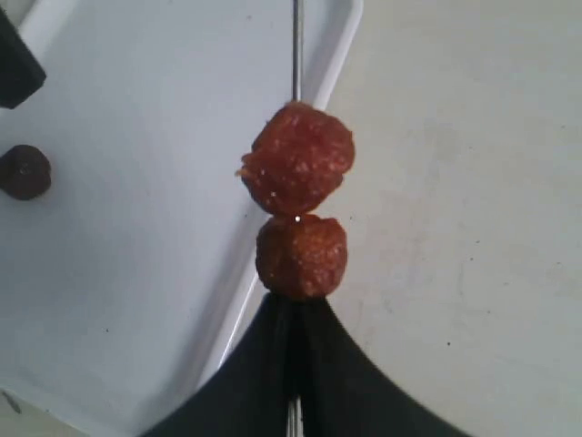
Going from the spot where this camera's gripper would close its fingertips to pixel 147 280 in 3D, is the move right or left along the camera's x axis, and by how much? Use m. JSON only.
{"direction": "left", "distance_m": 0.069}

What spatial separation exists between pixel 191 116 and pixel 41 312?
12.1 cm

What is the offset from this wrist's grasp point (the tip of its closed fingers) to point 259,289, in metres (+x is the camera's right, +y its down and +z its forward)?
(-0.015, 0.006, 0.082)

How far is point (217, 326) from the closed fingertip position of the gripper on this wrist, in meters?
0.087

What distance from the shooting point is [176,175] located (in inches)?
9.06

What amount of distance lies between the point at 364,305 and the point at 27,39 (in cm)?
24.5

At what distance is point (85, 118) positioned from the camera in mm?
250

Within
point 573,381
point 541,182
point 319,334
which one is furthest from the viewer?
point 541,182

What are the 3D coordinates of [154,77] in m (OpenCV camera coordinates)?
(-0.076, -0.069, 0.252)

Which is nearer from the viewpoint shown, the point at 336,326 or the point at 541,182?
the point at 336,326

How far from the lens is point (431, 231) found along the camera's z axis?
0.666ft

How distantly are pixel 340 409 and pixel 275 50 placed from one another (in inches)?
8.40

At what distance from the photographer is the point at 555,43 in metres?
0.226

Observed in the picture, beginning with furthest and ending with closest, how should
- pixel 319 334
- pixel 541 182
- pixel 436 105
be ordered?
pixel 436 105
pixel 541 182
pixel 319 334

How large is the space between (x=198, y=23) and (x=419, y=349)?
209mm

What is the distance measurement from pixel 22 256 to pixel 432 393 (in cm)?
20.3

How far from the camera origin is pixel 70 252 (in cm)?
22.4

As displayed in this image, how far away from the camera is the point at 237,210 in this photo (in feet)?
0.717

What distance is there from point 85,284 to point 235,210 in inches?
3.16

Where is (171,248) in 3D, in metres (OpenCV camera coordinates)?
(-0.057, 0.023, 0.217)

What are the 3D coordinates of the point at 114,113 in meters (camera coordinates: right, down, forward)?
(-0.097, -0.048, 0.248)

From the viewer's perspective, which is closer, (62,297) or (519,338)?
(519,338)

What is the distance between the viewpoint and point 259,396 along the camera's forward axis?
71mm

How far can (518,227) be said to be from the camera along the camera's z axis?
7.80 inches

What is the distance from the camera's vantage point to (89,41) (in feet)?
0.879

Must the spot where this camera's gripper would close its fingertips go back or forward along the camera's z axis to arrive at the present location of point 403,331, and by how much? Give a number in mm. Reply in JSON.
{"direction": "forward", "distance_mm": 71}

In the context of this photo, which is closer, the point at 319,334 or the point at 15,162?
the point at 319,334
